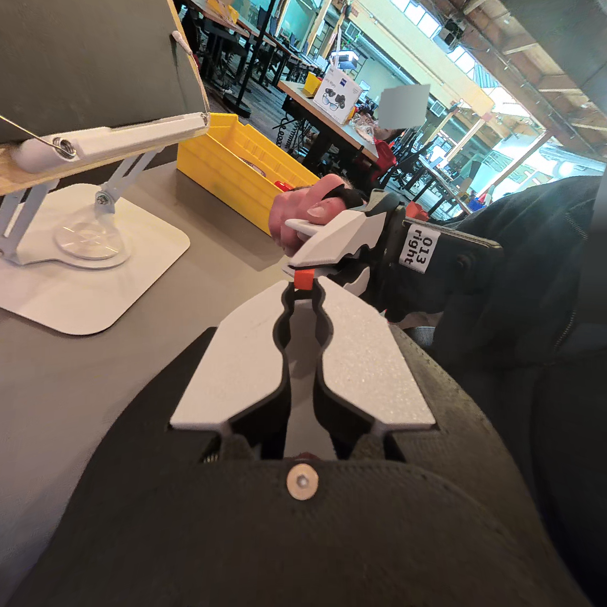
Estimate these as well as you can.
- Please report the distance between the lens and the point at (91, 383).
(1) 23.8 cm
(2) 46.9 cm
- 1
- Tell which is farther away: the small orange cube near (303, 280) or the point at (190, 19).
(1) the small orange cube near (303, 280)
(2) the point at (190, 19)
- 2
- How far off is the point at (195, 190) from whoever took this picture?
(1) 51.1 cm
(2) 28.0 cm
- 1
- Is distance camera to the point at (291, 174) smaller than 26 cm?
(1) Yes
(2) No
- 2
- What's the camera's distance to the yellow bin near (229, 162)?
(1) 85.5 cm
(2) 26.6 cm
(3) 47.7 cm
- 3
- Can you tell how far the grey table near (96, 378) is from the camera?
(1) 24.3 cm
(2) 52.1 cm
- 1
